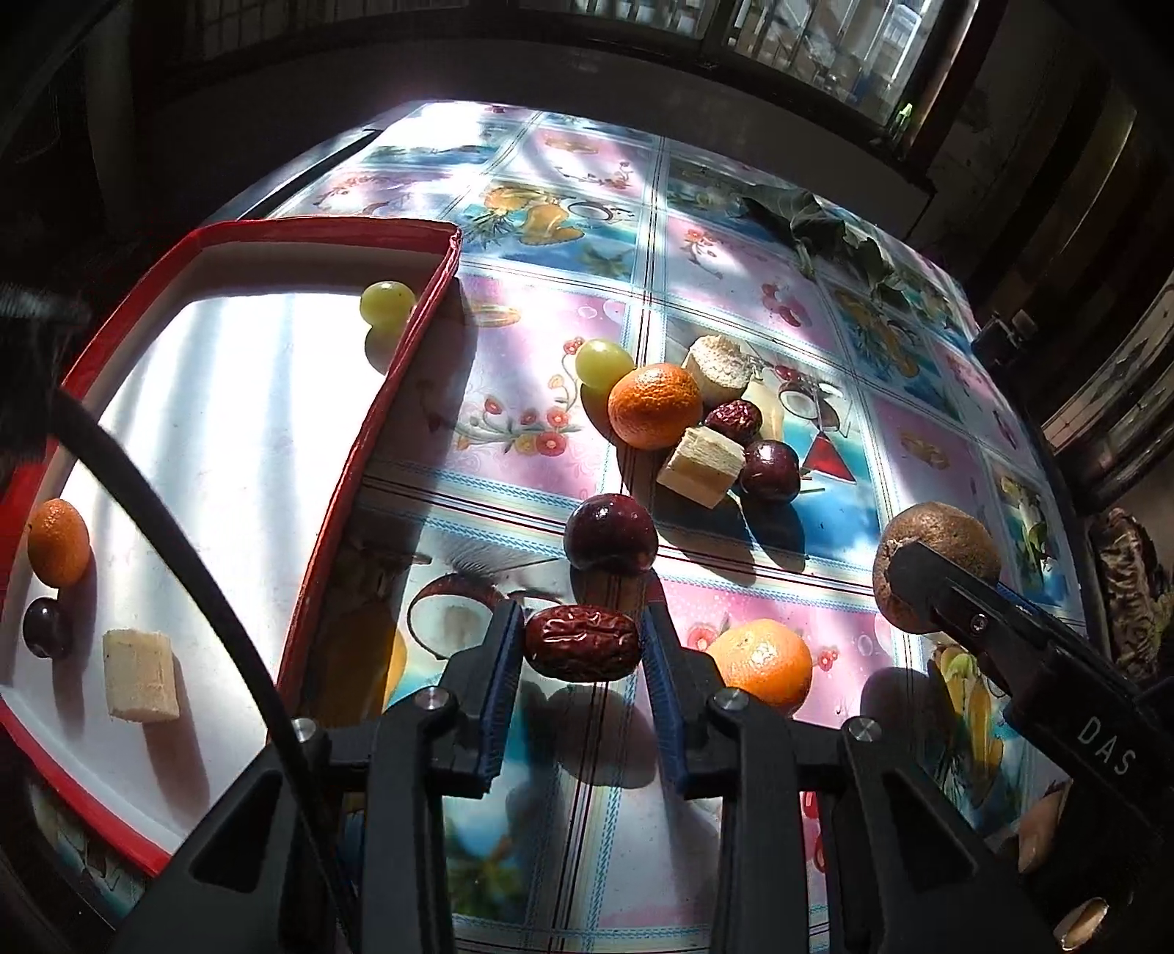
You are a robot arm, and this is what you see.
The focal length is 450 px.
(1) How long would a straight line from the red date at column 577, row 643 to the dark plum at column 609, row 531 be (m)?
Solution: 0.041 metres
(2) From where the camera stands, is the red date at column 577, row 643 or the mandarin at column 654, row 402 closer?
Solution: the red date
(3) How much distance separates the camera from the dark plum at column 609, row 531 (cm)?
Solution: 14.0 centimetres
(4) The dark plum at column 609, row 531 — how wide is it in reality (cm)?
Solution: 3.0 centimetres
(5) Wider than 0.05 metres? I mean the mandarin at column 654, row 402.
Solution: no
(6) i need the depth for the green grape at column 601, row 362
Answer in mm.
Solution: 183 millimetres
